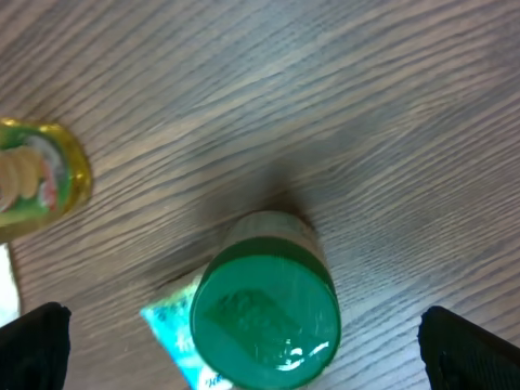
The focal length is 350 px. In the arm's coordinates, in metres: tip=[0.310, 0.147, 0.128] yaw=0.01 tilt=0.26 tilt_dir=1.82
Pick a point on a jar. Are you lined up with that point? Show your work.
Jar: pixel (264, 317)
Where the gripper would land: (260, 254)
Error right in the image: about 0.003 m
Error up in the image: about -0.027 m
Image right, in the arm's axes = (cos(yaw), sin(yaw)) = (cos(0.01), sin(0.01)) = (1.000, 0.010)
Image up, in the arm's axes = (-sin(yaw), cos(yaw)) = (-0.010, 1.000)
Move = error right * image right + error up * image up = 0.003 * (1.000, 0.010) + (-0.027) * (-0.010, 1.000) = (0.003, -0.027) m
Goal = tip + move = (0.310, 0.147) + (0.003, -0.027) = (0.313, 0.120) m
Distance to move = sqrt(0.003^2 + (-0.027)^2) = 0.027 m
Lined up (within 0.02 m)? 0.027 >= 0.02, so no
